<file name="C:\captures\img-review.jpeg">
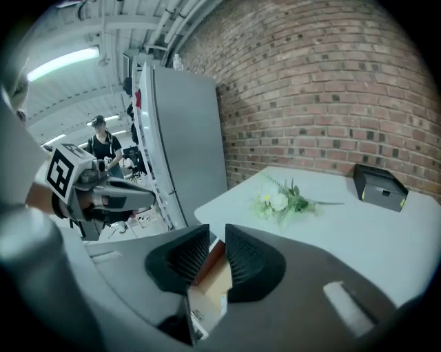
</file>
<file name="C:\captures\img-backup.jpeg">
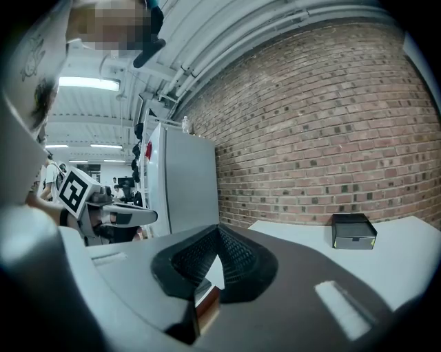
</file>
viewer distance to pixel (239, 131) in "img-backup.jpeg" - 902 millimeters
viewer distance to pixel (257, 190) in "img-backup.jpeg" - 791 millimeters
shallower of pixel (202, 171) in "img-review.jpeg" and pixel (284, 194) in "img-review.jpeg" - pixel (284, 194) in "img-review.jpeg"
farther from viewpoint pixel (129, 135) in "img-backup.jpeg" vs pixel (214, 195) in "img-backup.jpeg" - pixel (129, 135) in "img-backup.jpeg"
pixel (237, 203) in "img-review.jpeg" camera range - 355 millimeters
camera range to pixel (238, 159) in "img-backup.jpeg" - 918 millimeters
